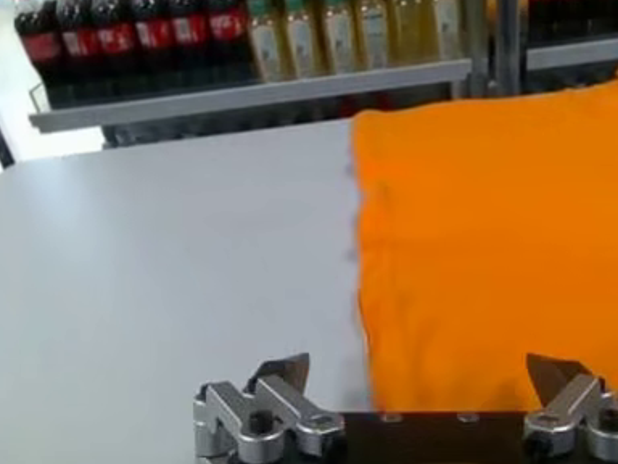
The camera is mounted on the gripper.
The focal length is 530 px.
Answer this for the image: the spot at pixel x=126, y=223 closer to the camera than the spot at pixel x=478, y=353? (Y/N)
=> N
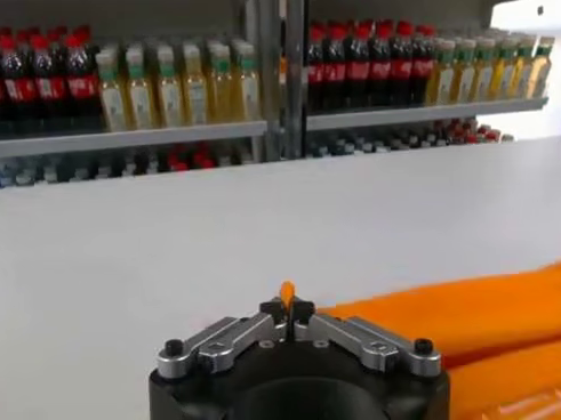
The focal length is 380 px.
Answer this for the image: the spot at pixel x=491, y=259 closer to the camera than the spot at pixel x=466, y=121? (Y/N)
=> Y
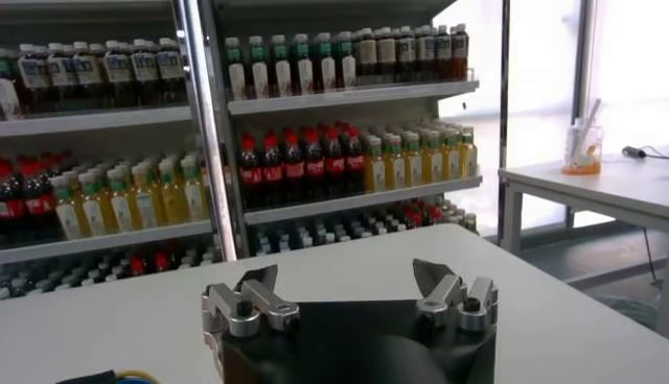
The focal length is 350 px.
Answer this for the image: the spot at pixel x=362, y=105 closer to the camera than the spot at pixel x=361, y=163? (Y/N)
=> N
